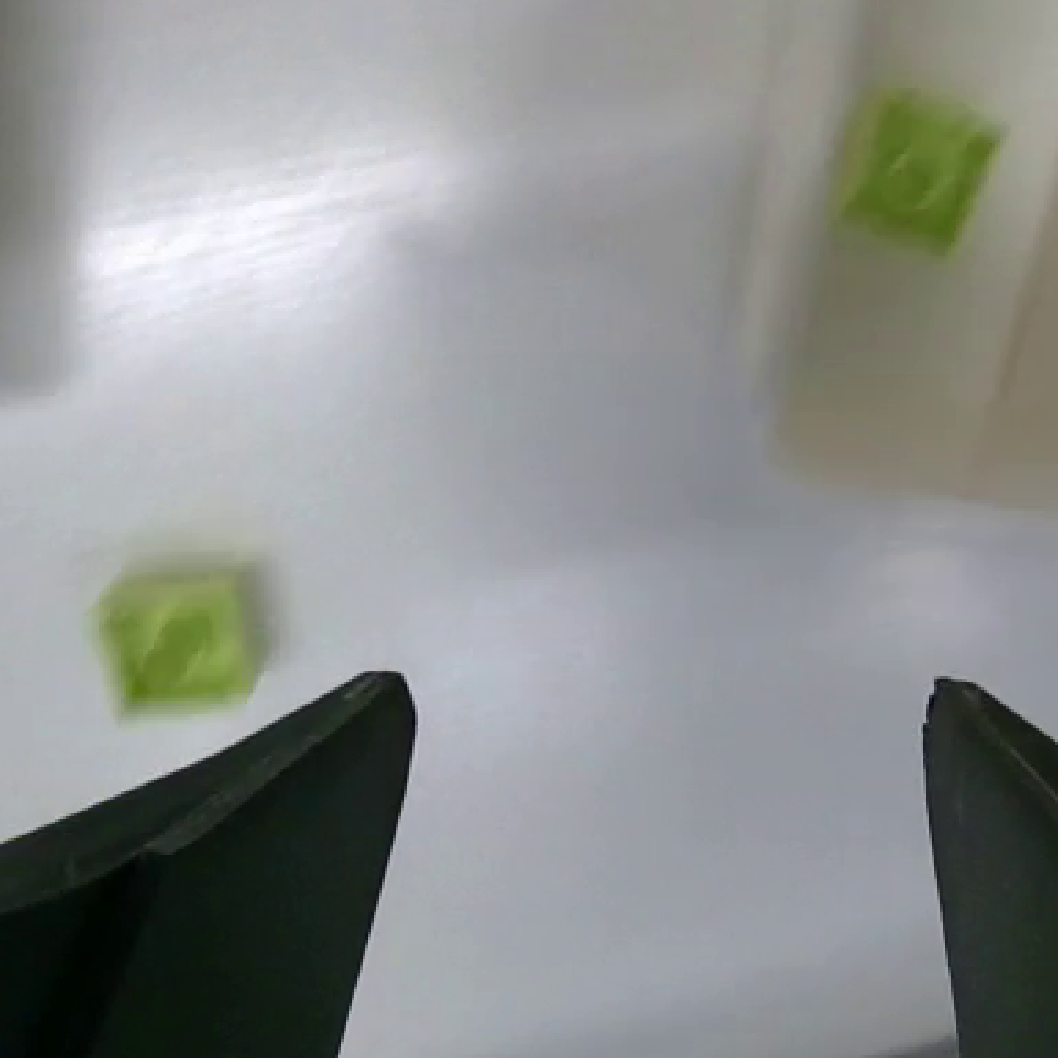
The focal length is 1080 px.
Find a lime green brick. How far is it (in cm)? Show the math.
Pixel: (921, 147)
Edges: (854, 146), (978, 189)
Apparent size = √((978 − 854)² + (189 − 146)²) = 131 px
Physical size ≈ 3.2 cm
Distance from the camera = focal length × physical size / apparent size = 1080 × 3.2 / 131 = 26.4 cm
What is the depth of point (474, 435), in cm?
28.5
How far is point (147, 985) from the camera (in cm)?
8.3
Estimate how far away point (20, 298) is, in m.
0.256
